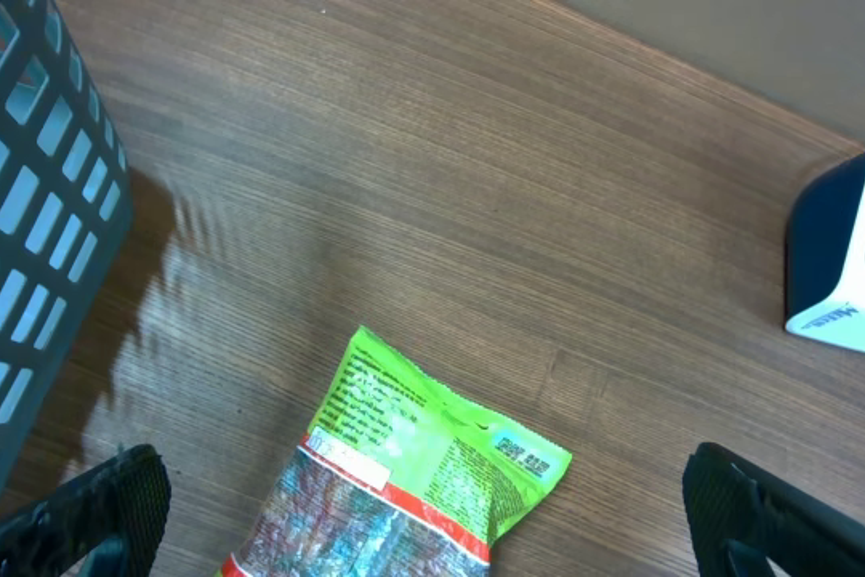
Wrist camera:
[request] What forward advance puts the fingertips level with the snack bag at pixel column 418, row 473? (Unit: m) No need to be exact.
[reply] Approx. 0.13 m
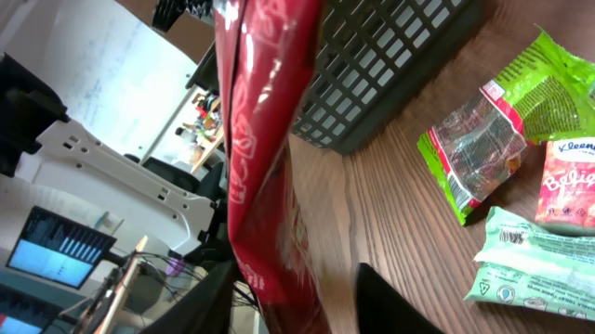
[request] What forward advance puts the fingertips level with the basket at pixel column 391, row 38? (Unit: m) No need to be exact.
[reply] Approx. 0.39 m
